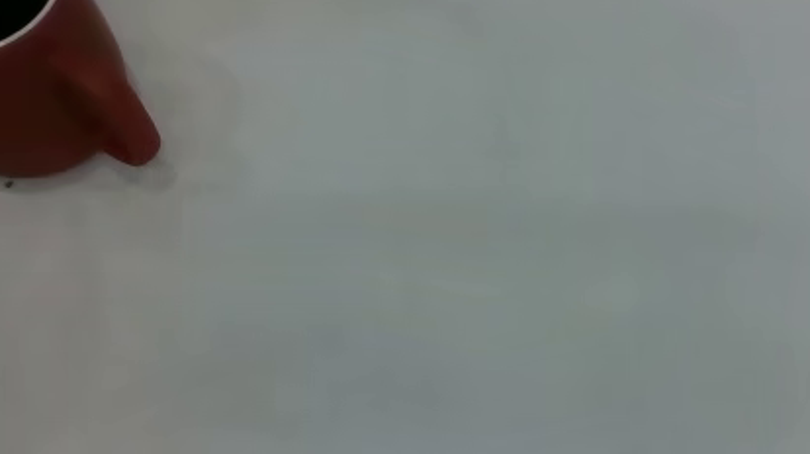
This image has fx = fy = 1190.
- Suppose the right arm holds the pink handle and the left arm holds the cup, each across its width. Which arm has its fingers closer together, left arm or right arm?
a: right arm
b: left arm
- a: right arm
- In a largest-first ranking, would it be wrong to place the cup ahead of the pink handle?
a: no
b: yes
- a: no
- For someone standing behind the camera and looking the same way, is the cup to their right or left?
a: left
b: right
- a: left
